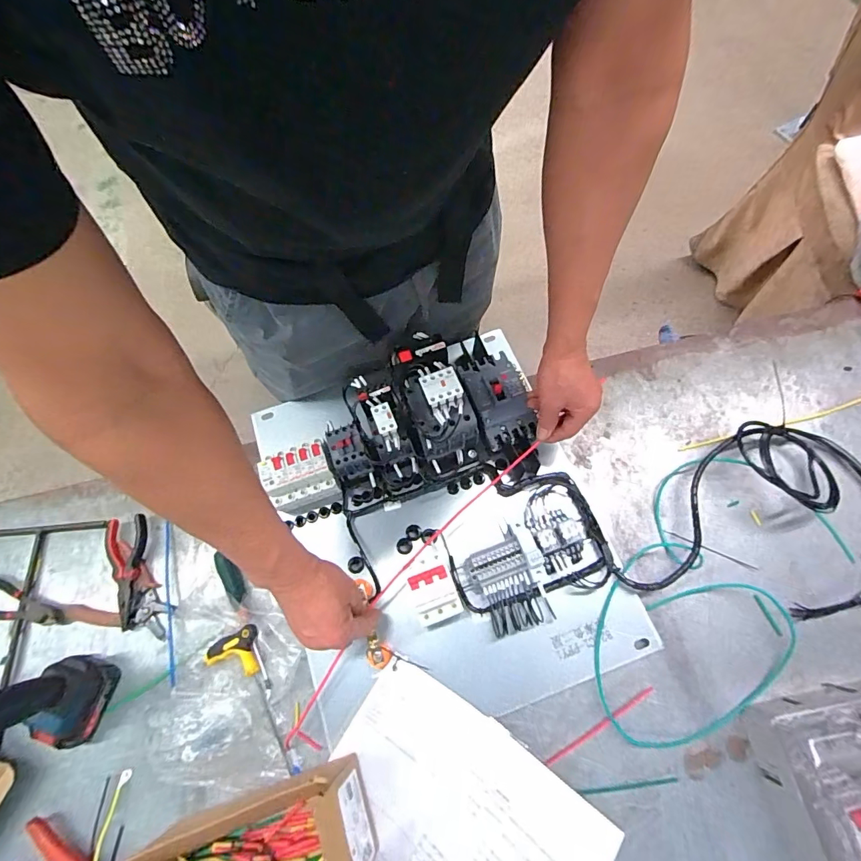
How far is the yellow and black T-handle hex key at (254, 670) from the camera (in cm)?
55.2
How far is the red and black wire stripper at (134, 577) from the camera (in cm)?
61.9
